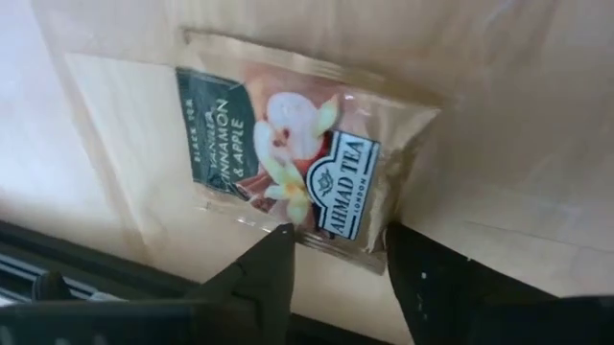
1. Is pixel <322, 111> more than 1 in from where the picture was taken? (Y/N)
Y
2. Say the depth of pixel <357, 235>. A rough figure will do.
10 cm
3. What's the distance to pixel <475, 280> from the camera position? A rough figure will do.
6 cm
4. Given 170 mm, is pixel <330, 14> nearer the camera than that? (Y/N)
Y
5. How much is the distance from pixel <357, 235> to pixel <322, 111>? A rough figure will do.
4 cm
